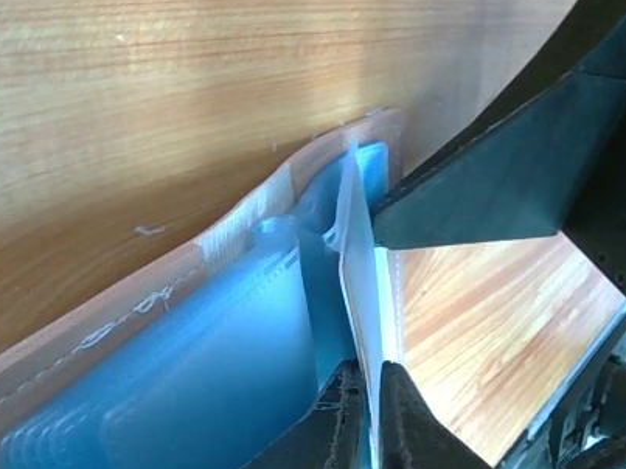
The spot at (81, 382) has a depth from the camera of 12.1 centimetres.
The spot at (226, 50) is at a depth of 13.9 centimetres.
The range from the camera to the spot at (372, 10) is 17.6 centimetres.
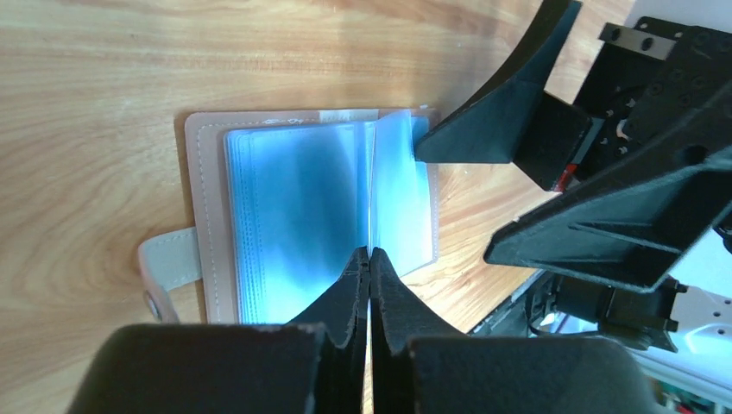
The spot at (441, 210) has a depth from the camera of 27.3 centimetres.
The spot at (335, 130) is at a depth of 17.7 centimetres.
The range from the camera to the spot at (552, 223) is 14.8 centimetres.
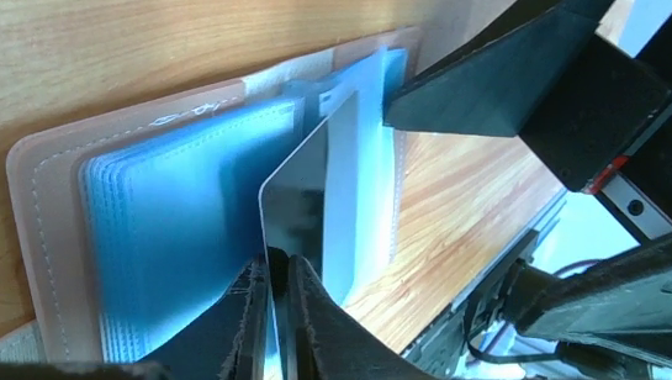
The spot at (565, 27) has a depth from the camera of 20.0 centimetres.
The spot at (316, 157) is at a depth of 15.8 centimetres.
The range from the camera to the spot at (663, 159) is 20.8 centimetres.
